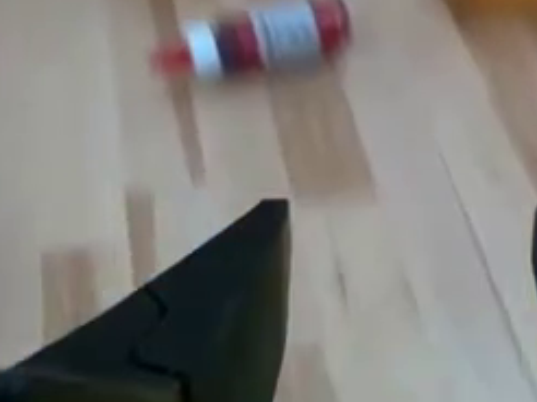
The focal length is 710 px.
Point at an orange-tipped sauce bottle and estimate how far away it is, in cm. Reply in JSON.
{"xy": [291, 33], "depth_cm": 41.8}
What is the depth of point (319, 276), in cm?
35.8
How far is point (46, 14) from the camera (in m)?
0.45
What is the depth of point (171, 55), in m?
0.41
